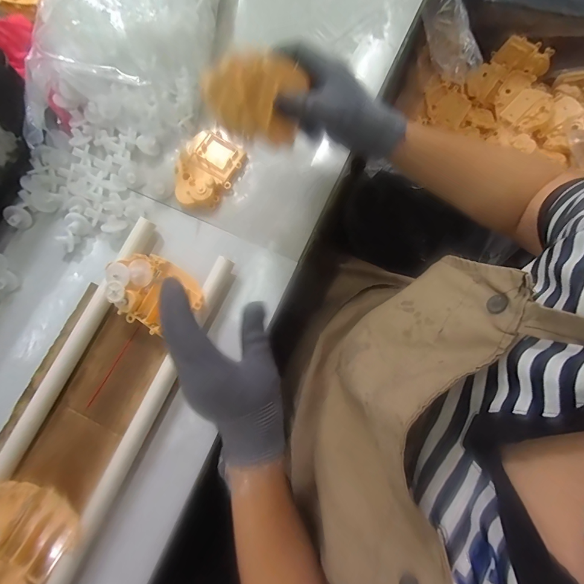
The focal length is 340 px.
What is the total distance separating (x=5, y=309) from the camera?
396mm

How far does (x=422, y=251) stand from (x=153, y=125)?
0.470m

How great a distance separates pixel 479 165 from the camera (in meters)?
0.347

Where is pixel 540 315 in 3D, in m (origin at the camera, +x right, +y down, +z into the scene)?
(0.148, 0.014, 0.202)

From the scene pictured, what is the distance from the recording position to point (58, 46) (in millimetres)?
386

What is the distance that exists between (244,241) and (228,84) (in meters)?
0.170

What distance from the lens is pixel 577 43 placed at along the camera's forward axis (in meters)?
0.585

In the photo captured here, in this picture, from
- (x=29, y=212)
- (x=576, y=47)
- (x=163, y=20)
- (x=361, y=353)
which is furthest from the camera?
(x=576, y=47)

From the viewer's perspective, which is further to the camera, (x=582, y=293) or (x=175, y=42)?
(x=175, y=42)

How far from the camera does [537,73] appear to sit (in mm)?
655

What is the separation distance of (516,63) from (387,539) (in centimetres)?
82.9

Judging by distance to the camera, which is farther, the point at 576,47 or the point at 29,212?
the point at 576,47

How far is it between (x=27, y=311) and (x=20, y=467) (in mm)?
170

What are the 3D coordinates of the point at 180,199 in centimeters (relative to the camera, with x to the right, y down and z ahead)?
(-13.3, -11.0, 40.2)

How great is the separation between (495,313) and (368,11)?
0.475 meters

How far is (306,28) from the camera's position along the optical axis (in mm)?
479

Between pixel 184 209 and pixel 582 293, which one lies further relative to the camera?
pixel 184 209

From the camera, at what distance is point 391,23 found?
457mm

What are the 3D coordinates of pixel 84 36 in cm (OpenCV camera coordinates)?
(-23.6, -29.0, 38.4)

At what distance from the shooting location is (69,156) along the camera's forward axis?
41.5 cm

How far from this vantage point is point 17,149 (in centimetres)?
39.5

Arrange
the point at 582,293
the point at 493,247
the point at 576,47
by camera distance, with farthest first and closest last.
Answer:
1. the point at 576,47
2. the point at 493,247
3. the point at 582,293

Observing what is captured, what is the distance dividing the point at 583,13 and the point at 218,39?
0.587 meters
